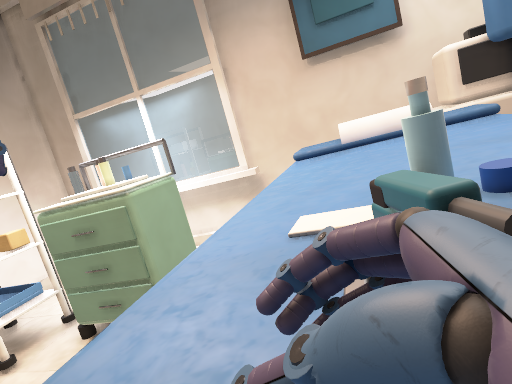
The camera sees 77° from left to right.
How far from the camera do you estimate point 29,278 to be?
317.5 centimetres

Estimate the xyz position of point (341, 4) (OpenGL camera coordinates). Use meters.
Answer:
(0.643, 1.411, -2.428)

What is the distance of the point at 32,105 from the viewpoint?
357.6 cm

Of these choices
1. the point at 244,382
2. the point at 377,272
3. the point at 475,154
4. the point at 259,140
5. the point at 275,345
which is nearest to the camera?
the point at 244,382

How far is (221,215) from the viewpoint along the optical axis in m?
3.262

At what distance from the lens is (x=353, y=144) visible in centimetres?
166.1

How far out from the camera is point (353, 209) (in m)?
0.602

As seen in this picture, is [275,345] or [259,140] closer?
[275,345]

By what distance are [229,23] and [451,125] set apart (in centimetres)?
207.3

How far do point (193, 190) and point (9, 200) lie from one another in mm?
1776

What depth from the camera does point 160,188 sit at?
6.238 ft

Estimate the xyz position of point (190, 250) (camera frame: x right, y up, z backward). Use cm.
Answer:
(-41.9, -37.4, -206.5)

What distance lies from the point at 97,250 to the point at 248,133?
1.681 m

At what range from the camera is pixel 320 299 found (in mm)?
194

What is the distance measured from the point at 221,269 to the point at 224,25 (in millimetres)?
2798

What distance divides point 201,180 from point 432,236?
304.5cm

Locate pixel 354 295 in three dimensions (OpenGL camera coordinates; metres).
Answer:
(0.057, -0.060, -0.186)

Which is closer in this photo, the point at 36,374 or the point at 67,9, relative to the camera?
the point at 36,374

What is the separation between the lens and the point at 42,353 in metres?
1.957

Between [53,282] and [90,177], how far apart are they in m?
1.498

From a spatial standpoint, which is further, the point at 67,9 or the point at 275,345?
the point at 67,9

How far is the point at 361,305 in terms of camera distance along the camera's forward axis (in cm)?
9.2

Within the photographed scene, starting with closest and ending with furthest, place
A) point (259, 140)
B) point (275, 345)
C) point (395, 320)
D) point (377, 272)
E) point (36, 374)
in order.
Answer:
1. point (395, 320)
2. point (377, 272)
3. point (275, 345)
4. point (36, 374)
5. point (259, 140)
